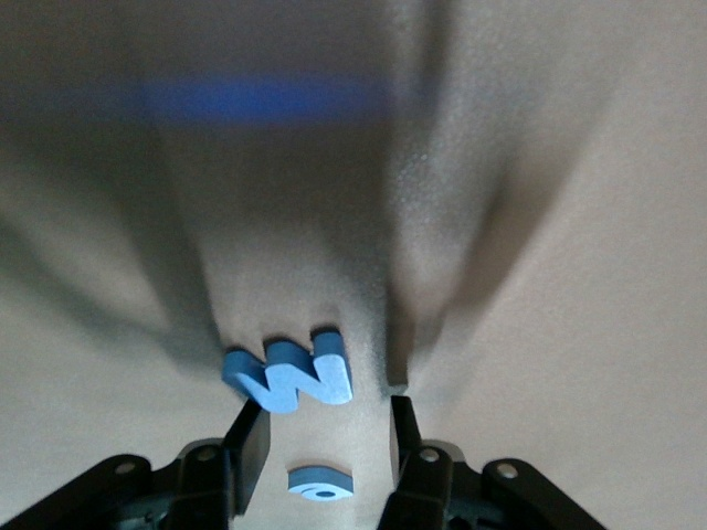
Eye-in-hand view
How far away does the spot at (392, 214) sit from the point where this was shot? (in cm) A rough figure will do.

9

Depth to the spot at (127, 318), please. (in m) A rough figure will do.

0.12

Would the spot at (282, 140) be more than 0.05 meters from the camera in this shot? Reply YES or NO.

YES

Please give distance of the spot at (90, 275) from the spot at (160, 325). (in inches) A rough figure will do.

1

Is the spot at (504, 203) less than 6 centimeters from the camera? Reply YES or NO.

NO

